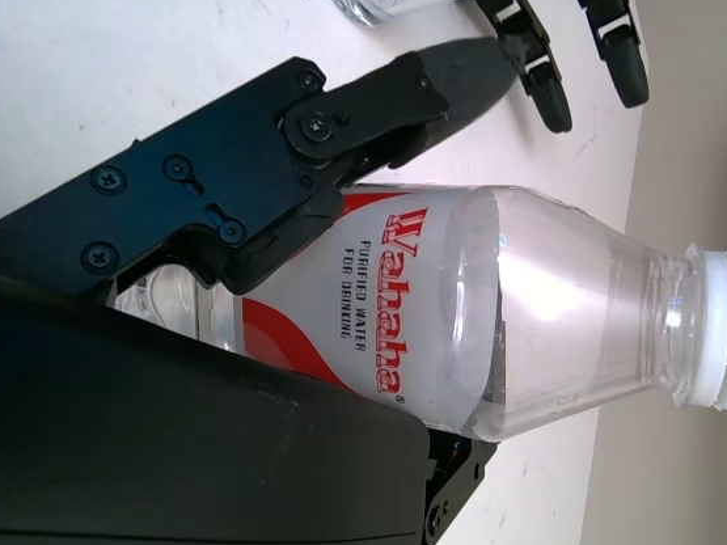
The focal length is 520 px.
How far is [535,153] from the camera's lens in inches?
17.87

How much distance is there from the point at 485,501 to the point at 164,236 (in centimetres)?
38.2

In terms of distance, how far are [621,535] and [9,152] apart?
0.67 m

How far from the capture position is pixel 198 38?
19.3 cm

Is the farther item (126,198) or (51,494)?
(126,198)

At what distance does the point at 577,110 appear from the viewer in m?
0.54

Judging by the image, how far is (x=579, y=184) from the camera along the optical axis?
1.802 ft

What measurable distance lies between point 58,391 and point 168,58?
0.16 meters

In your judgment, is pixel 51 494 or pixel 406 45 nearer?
pixel 51 494

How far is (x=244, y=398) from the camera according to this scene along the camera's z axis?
0.06 metres

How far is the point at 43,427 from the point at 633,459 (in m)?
0.68

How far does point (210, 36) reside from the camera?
196 mm

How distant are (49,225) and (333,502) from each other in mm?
53

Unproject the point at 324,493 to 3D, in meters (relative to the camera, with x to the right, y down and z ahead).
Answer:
(-0.006, 0.031, 0.073)

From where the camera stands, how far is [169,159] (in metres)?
0.07

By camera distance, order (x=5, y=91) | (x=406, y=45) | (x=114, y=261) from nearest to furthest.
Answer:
(x=114, y=261) < (x=5, y=91) < (x=406, y=45)

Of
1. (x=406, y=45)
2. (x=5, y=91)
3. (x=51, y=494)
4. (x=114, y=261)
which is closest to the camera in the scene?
(x=51, y=494)

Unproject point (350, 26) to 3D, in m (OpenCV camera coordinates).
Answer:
(-0.006, -0.121, 0.258)

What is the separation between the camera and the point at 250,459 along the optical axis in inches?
2.51

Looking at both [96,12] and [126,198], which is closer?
[126,198]

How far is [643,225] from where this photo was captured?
716 mm

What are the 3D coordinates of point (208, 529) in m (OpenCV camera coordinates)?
(-0.018, 0.030, 0.060)

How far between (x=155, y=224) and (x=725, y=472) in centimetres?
68.4
